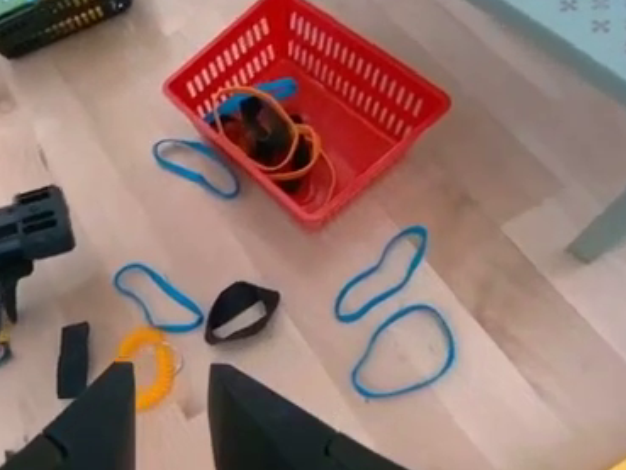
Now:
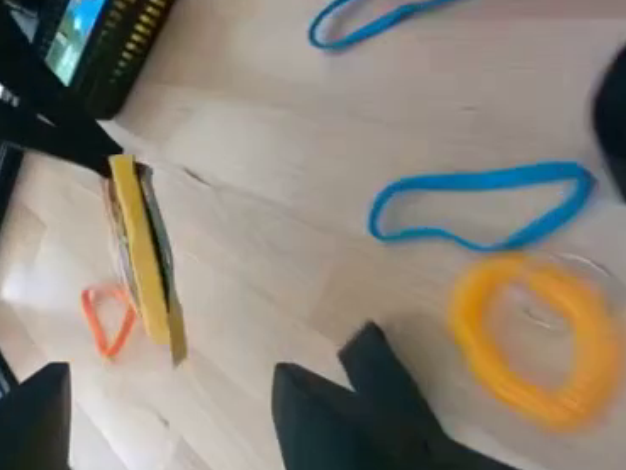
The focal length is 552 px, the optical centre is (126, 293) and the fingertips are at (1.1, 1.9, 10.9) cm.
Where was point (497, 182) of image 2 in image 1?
[176, 296]
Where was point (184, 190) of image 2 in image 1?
[30, 162]
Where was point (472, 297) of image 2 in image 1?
[134, 340]
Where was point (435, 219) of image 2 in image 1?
[144, 295]
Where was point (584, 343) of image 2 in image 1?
[158, 380]
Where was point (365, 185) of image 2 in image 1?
[129, 253]
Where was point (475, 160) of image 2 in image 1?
[177, 279]
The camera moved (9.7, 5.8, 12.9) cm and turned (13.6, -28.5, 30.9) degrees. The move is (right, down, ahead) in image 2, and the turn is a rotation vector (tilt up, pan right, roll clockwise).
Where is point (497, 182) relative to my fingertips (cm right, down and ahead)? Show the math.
Match in image 1: (176, 296)
Lens distortion: small
With the camera's turn undone = (176, 296) rotated by (-13.6, 28.5, -30.9) degrees = (517, 321)
Parallax in y = 321 − 182 = 139 px
Pixels from centre = 321 − 293 = 28 px
Depth = (focal length × move down − pixels from centre × move ahead) ÷ parallax = (552 × 5.8 − 28 × 12.9) ÷ 139 = (3201.6 − 361.2) ÷ 139 = 2840.4 ÷ 139 = 20.4 cm
Right of the camera ≈ 13.9 cm
Down from the camera ≈ -4.2 cm
From the fingertips = (right, down, depth) − fingertips = (13.9, -4.2, 20.4) − (1.1, 1.9, 10.9) = (12.8, -6.1, 9.5) cm
Between the fingers? no
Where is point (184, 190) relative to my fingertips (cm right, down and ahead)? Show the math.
Match in image 1: (30, 162)
Lens distortion: small
With the camera's turn undone = (30, 162) rotated by (-13.6, 28.5, -30.9) degrees = (279, 284)
Parallax in x = 279 − 184 = 95 px
Pixels from centre = 279 − 126 = 153 px
Depth = (focal length × move right − pixels from centre × move ahead) ÷ parallax = (552 × 9.7 − 153 × 12.9) ÷ 95 = (5354.4 − 1973.7) ÷ 95 = 3380.7 ÷ 95 = 35.6 cm
Right of the camera = (x − centre x) × depth ÷ focal length = (184 − 126) × 35.6 ÷ 552 = 3.7 cm
Down from the camera = (y − centre y) × depth ÷ focal length = (190 − 293) × 35.6 ÷ 552 = -6.6 cm
From the fingertips = (right, down, depth) − fingertips = (3.7, -6.6, 35.6) − (1.1, 1.9, 10.9) = (2.6, -8.5, 24.7) cm
Between the fingers? no
